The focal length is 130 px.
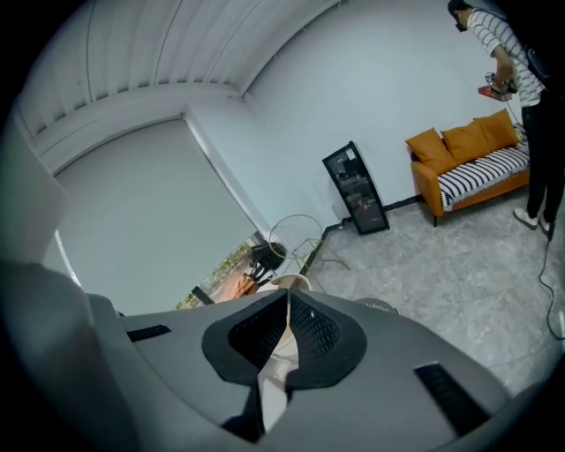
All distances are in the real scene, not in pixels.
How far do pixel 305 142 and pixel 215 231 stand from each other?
5.265 feet

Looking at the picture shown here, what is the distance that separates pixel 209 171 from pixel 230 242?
0.82 metres

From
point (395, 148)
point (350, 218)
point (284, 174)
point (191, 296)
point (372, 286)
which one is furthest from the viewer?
point (350, 218)

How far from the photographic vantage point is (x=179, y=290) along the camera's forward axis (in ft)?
2.81

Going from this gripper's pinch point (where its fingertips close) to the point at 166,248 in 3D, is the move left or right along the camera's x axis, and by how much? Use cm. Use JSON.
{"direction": "left", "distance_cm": 102.2}

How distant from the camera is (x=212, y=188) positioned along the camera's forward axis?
49.93 inches

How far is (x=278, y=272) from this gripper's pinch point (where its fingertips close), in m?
1.32

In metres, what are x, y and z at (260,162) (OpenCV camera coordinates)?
(-0.362, -0.793, 1.552)

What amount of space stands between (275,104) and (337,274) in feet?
7.73

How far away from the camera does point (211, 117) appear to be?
1.19 meters

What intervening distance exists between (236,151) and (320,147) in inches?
42.27

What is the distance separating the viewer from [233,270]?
140.8cm

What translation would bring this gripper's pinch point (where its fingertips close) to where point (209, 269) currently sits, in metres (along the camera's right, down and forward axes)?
(-0.726, 0.345, 0.973)

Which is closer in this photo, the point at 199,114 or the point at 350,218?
the point at 199,114

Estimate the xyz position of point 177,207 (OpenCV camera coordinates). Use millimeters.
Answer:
(-1026, -167, 994)

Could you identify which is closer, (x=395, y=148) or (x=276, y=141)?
(x=395, y=148)

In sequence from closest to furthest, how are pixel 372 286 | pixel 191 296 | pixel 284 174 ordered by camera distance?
1. pixel 372 286
2. pixel 191 296
3. pixel 284 174

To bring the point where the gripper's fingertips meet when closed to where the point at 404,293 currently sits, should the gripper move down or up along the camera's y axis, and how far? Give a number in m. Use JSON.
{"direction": "down", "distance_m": 0.420}

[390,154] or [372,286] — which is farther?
[390,154]

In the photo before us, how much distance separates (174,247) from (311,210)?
5.807 feet

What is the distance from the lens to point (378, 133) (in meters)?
1.18

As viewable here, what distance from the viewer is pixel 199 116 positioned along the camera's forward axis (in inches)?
42.77

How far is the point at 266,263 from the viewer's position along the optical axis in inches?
50.26

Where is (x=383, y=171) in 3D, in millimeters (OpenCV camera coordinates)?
(1167, -681, 1392)

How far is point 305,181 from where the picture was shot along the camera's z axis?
6.612 ft

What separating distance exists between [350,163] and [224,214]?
4.597 feet

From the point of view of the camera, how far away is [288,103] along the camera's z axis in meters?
1.43
